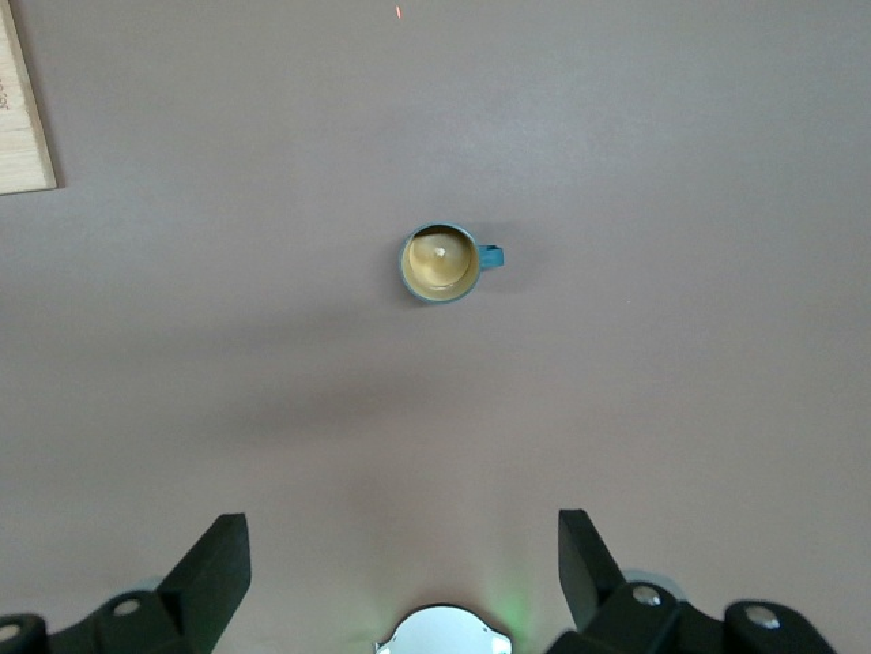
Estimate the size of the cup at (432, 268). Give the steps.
Actual span: about 9.2 cm
Edges: (409, 288), (472, 236)
Apparent span = sqrt((472 - 409)^2 + (288 - 236)^2) = 82 px
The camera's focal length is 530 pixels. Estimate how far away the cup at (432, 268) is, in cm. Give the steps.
Depth = focal length * actual span / apparent span = 530 * 9.2 / 82 = 59.5 cm
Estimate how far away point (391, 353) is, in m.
0.644
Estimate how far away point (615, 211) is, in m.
0.601
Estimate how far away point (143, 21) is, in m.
0.566
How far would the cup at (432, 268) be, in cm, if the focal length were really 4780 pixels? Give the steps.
Depth = focal length * actual span / apparent span = 4780 * 9.2 / 82 = 536.3 cm
